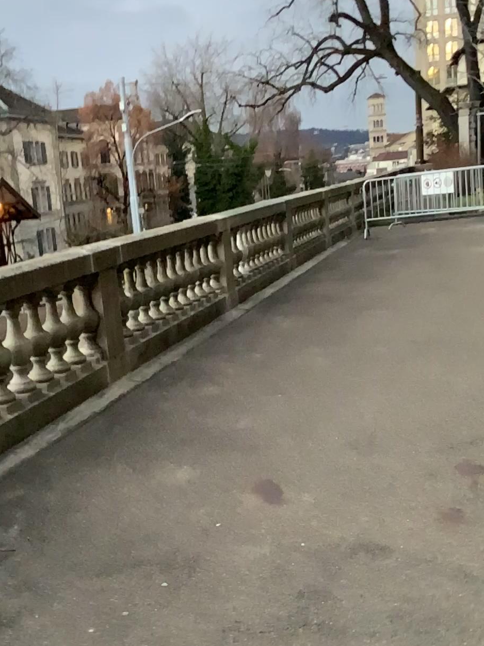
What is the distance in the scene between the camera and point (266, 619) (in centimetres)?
286

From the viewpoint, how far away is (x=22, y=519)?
4.03 m

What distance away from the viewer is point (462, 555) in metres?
3.19

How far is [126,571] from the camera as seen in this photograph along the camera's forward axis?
3.35 meters

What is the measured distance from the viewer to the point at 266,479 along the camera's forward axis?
4.15 metres

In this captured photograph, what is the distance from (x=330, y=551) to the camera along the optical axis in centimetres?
336

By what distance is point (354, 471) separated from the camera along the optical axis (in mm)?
4190

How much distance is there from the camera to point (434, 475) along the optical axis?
13.2 feet

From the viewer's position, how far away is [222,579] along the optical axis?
10.5 ft
